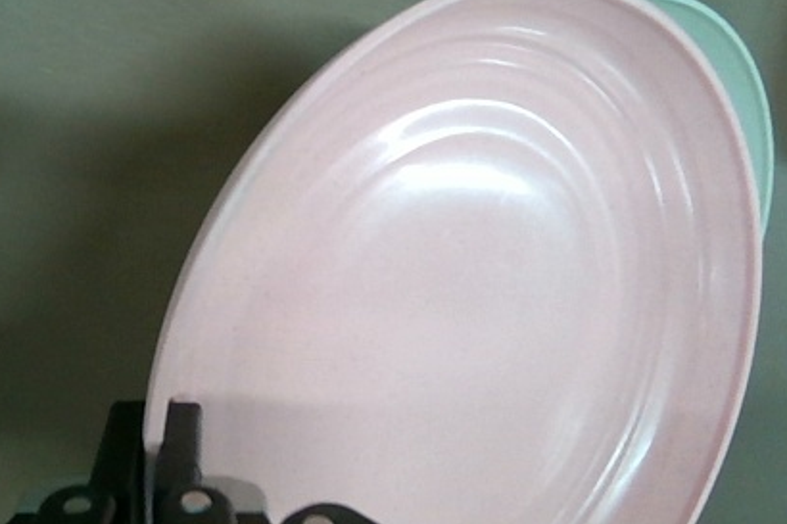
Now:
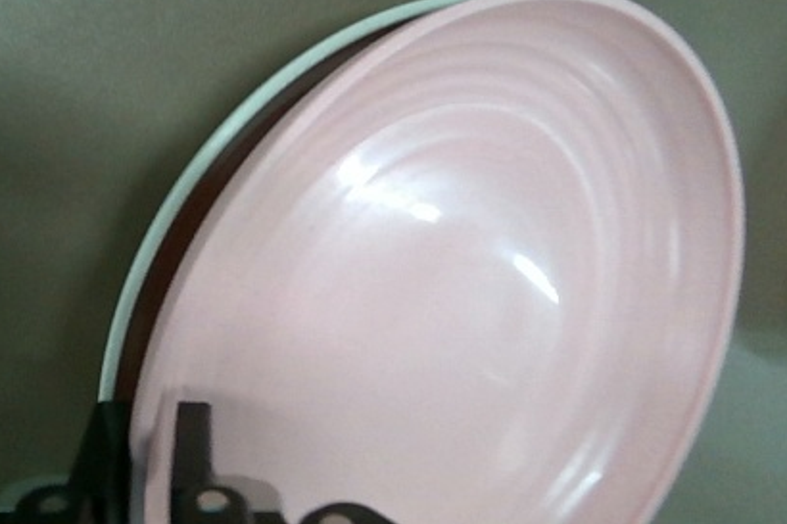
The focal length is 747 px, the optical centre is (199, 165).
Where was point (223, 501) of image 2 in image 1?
on the gripper
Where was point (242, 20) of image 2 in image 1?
hidden
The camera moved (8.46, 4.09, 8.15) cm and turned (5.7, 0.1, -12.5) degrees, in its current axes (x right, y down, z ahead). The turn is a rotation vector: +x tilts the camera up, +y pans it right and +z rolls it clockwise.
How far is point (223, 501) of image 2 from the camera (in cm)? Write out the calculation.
In image 1: it moves with the camera, so can't triangulate
Depth by eye ~ 11.7 cm
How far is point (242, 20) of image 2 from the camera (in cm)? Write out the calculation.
In image 1: hidden, so can't triangulate
Depth by eye ~ 18.4 cm
